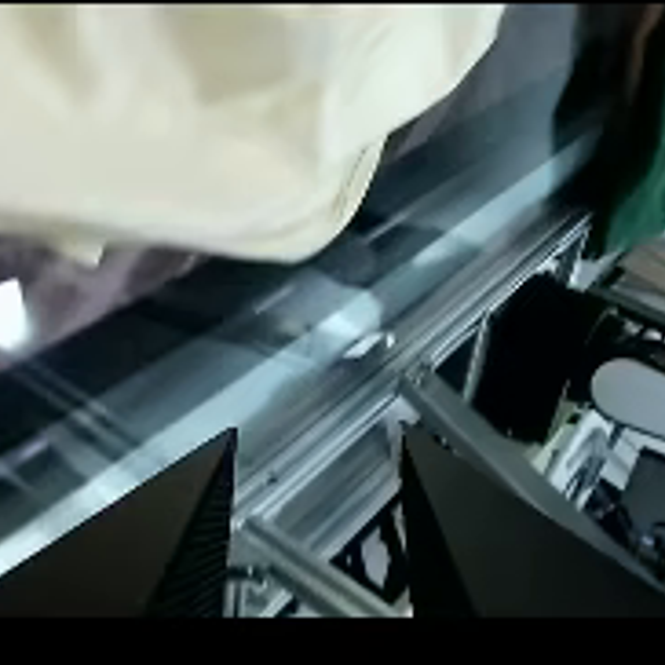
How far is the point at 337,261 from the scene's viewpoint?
19.81 inches

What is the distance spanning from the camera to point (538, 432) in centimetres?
75.4

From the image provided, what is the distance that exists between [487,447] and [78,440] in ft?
0.950

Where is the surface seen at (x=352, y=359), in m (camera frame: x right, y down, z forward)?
(0.013, 0.018, 0.580)

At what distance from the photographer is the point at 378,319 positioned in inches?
23.08

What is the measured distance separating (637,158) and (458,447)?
380 mm

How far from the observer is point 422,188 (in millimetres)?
554

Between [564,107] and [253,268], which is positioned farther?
[564,107]

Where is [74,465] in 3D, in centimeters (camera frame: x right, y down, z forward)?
(-11.5, 5.9, 38.8)

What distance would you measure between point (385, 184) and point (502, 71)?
0.128 m

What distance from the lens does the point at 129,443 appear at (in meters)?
0.414

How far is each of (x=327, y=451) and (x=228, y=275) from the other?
182mm

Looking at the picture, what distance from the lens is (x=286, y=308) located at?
47.9 centimetres

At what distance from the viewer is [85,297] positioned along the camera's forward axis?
0.345 meters

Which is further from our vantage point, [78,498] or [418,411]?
[418,411]

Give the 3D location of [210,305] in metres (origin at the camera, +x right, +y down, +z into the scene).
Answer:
(-0.058, -0.013, 0.418)

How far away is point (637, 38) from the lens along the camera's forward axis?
29.13 inches

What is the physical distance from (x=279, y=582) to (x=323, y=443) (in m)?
0.115

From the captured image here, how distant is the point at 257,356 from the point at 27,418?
15.2 centimetres

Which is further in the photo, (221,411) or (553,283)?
(553,283)

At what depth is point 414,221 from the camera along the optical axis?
0.566 meters
